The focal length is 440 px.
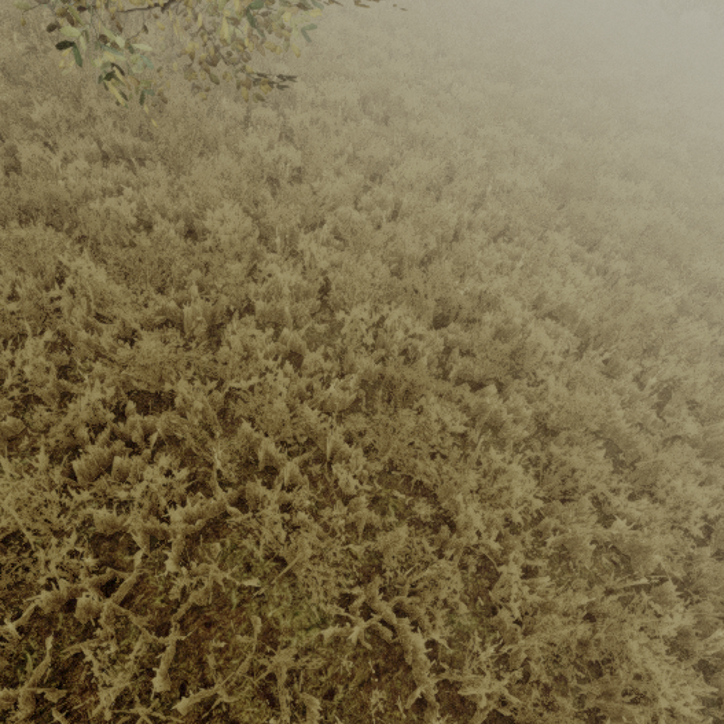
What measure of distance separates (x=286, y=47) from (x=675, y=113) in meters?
11.3

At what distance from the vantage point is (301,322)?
4.89 metres

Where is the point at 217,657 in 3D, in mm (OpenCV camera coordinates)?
(-987, 2013, 3000)

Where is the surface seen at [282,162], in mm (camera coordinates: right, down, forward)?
(-1151, -2869, 6276)

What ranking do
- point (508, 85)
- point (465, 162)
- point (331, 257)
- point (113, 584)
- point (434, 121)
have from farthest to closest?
point (508, 85)
point (434, 121)
point (465, 162)
point (331, 257)
point (113, 584)

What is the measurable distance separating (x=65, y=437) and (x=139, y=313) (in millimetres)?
1395

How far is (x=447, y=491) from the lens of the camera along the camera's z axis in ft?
12.8

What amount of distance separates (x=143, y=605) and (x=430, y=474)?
2.45 metres

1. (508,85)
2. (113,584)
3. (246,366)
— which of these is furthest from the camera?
(508,85)

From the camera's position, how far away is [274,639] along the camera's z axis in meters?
3.14

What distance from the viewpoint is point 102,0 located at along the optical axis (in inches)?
156

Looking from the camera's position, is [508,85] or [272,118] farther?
[508,85]

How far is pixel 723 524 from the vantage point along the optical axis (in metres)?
4.35

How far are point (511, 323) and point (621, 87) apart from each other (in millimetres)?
10871

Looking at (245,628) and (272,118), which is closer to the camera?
(245,628)

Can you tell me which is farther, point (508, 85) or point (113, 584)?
point (508, 85)

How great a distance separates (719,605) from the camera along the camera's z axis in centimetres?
371

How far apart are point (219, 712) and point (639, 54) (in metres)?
21.2

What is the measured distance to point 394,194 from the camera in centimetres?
651

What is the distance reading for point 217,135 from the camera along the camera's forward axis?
20.0 feet

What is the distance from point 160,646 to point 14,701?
81 cm

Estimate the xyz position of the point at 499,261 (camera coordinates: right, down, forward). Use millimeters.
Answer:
(1927, -1417, 6211)

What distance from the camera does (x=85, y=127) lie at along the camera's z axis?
5.75 m
